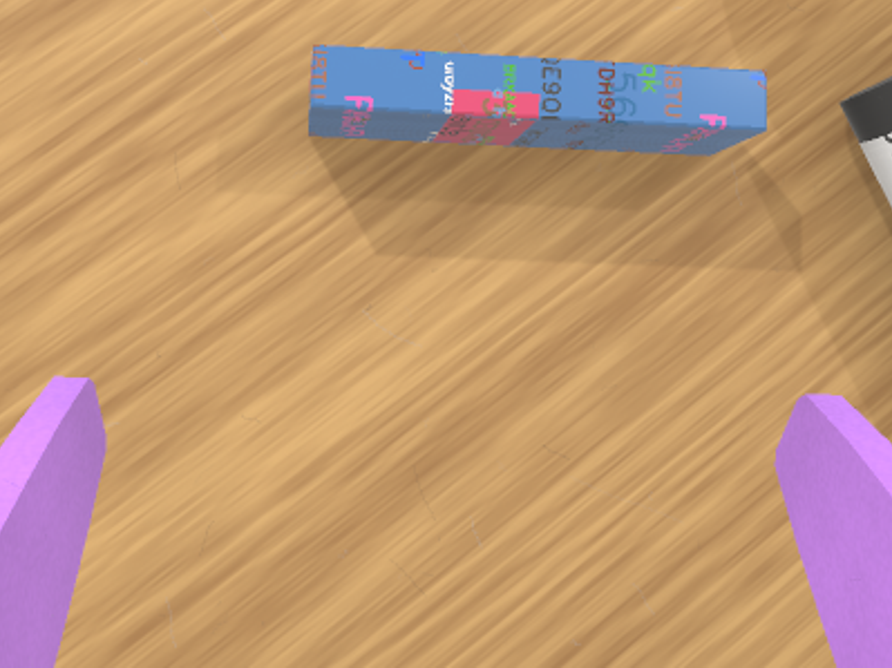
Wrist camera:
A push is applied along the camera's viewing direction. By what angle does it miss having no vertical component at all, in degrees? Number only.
80
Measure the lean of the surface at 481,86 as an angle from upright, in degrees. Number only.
90
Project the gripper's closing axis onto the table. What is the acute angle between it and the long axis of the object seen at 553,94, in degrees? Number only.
0
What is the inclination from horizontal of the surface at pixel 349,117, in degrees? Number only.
89
